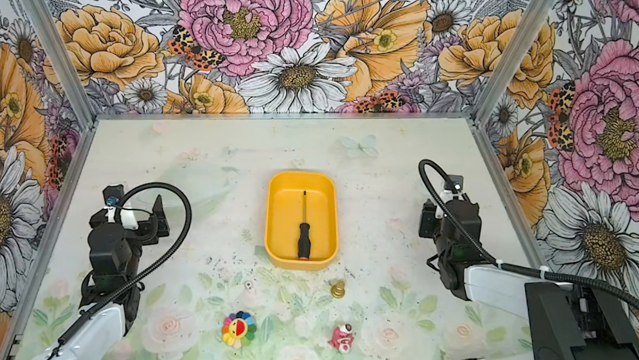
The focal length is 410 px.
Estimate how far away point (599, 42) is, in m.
0.84
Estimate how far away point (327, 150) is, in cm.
115.5
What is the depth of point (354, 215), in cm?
102.7
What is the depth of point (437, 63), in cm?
114.4
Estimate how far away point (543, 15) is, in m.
0.99
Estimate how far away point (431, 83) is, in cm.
119.5
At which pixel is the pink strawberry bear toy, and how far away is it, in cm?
(342, 338), 79.4 cm
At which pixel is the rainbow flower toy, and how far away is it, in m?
(239, 328), 0.829 m
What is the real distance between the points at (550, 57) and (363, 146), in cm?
49.0
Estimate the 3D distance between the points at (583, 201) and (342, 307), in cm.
56.4
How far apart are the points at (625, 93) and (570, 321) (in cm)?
55.2
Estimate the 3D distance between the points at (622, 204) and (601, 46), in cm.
31.7
